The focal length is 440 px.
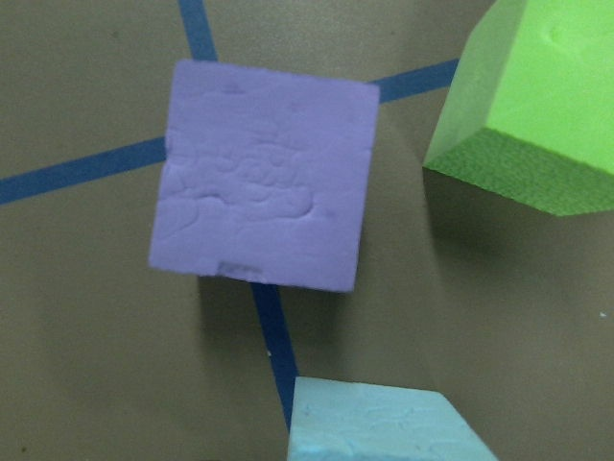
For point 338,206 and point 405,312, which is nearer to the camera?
point 338,206

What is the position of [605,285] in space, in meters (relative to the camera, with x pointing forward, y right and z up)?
(0.182, 0.123, -0.023)

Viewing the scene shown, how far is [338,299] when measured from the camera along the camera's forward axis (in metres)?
0.181

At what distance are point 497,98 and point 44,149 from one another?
172mm

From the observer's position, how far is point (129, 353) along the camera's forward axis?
179 mm

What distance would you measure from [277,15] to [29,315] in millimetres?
160

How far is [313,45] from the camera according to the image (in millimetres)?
185

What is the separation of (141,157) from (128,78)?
0.034m

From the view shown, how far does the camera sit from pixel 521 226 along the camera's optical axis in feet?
0.598

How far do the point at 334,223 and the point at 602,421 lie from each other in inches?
5.88

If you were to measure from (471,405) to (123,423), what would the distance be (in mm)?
141

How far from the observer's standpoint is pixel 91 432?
178mm

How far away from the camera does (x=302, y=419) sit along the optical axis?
136 millimetres

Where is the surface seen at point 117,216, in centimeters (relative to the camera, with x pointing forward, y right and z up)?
(18.2, -7.8, 0.5)

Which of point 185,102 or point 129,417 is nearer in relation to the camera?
point 185,102

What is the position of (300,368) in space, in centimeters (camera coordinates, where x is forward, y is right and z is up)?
(18.0, -0.3, -5.7)

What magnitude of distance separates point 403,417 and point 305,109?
0.342 feet

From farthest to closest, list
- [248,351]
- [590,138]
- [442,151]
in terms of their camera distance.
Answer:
1. [248,351]
2. [442,151]
3. [590,138]

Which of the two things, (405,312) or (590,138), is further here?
(405,312)

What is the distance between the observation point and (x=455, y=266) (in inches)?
7.16

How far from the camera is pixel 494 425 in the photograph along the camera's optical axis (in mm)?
180

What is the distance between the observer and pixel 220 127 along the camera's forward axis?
0.411 ft

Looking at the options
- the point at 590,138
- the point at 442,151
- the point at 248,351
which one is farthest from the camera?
the point at 248,351
